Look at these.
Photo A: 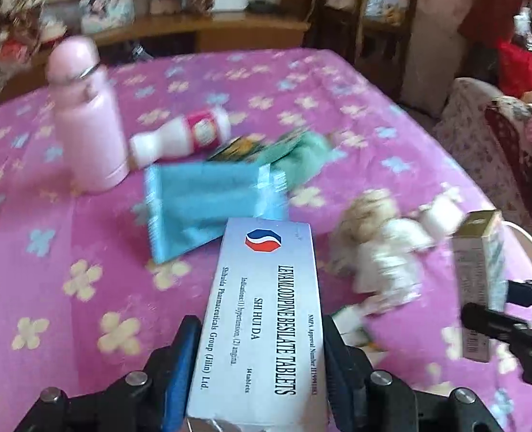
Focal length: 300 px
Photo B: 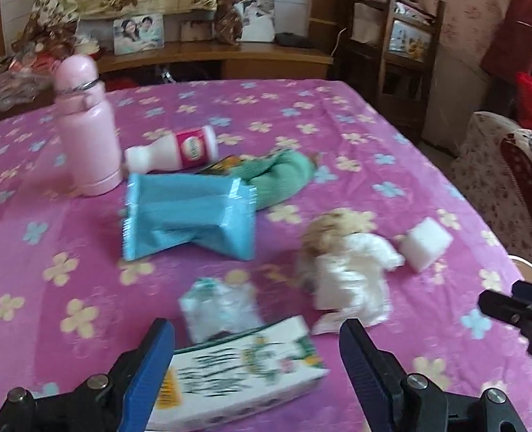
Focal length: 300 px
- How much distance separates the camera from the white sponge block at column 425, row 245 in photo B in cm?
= 26.4
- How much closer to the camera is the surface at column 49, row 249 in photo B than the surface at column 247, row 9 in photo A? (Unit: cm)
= 109.0
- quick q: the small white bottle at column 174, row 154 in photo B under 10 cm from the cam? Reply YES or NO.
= NO
